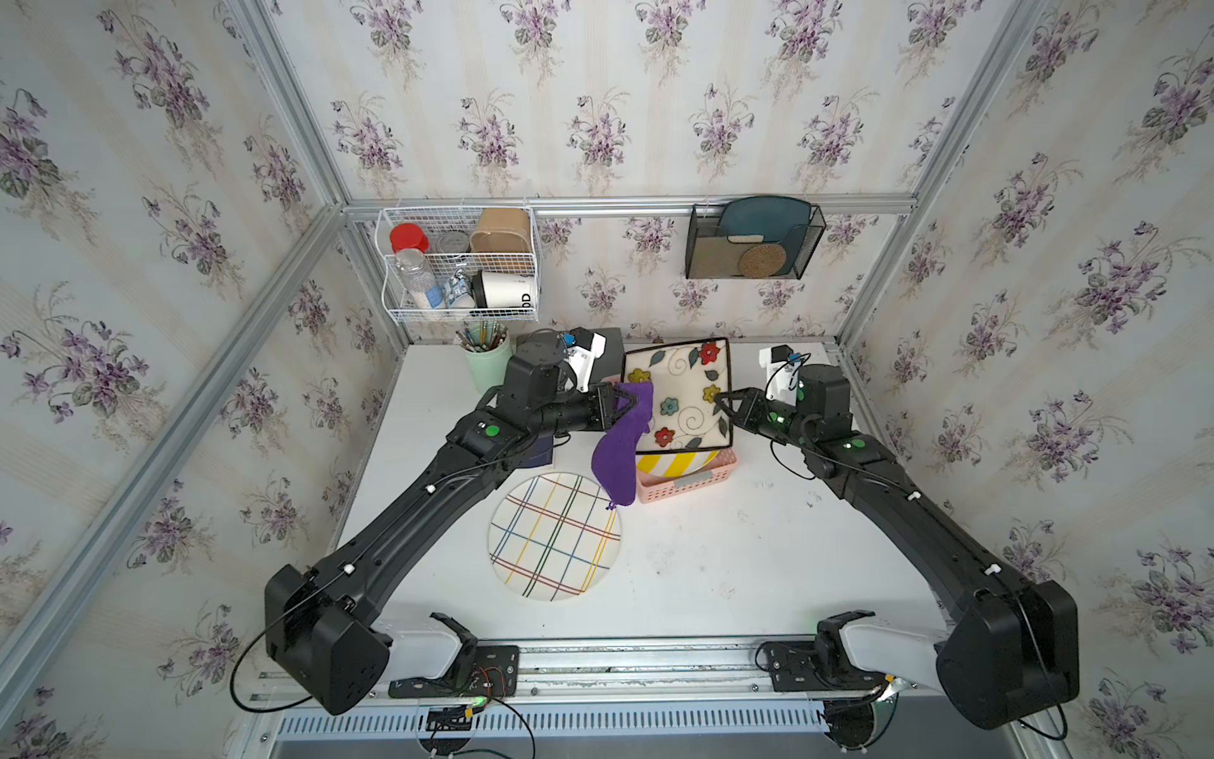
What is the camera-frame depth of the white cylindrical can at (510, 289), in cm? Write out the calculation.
Opposite edges: (483, 289), (537, 289)
True size ≈ 11.2 cm
Apparent size = 537 − 483 = 54 px
Focal length ≈ 460 px
Depth = focal length × true size / apparent size = 460 × 11.2 / 54 = 95.4 cm
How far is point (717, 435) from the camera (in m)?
0.779
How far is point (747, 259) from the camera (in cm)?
98.7
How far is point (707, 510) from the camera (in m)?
0.931
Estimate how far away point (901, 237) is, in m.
1.011
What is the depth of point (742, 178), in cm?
95.3
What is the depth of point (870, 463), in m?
0.555
